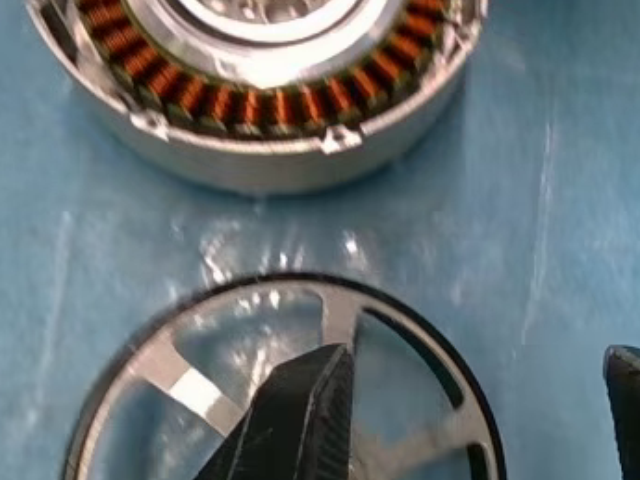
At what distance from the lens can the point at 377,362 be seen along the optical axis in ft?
0.51

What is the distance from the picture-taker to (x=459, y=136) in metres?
0.17

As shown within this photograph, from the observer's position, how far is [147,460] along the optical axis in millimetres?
149

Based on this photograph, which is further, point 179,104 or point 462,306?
point 462,306

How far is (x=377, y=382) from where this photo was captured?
0.506 feet

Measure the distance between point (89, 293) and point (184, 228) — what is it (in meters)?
0.02

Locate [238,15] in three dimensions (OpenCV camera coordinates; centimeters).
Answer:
(-1.5, -4.3, 14.9)

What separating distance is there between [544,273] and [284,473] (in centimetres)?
11.2

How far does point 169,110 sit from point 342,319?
5.1cm

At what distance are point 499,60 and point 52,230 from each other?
111 millimetres

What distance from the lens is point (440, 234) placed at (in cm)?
16.7

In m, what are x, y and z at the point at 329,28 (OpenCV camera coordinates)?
(0.002, -0.041, 0.146)

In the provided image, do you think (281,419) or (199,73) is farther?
(199,73)

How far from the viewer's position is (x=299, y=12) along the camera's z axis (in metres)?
0.15

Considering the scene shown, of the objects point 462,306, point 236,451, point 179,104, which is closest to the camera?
point 236,451

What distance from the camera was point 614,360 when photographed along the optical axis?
95 mm

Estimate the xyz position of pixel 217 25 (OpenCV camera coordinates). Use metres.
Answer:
(-0.019, -0.041, 0.145)

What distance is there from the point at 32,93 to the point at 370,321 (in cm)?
9.1

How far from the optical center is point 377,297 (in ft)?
0.48

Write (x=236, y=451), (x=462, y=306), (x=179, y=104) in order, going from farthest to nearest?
(x=462, y=306) > (x=179, y=104) > (x=236, y=451)

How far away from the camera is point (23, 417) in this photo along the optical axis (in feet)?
0.50

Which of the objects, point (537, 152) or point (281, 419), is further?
point (537, 152)
